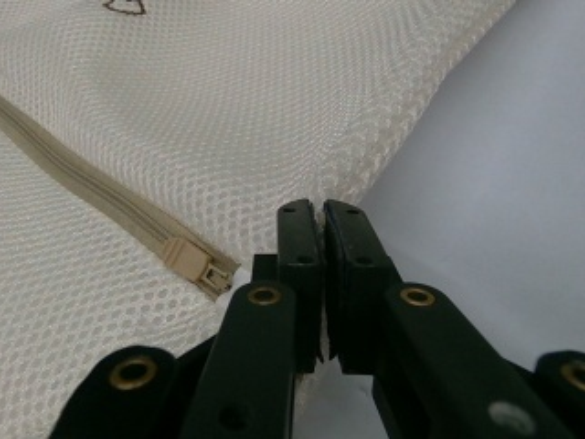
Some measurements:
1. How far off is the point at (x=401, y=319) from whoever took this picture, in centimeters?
Measured from the camera, the point at (x=401, y=319) is 6.4 cm away.
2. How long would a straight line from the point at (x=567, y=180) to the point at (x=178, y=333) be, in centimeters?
The point at (x=178, y=333) lies at a distance from the point at (x=567, y=180) of about 14.3 cm.
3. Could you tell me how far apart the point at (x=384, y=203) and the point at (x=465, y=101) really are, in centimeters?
Taking depth into account, the point at (x=384, y=203) and the point at (x=465, y=101) are 6.2 cm apart.
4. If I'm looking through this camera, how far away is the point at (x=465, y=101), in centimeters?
The distance from the camera to the point at (x=465, y=101) is 17.0 cm.
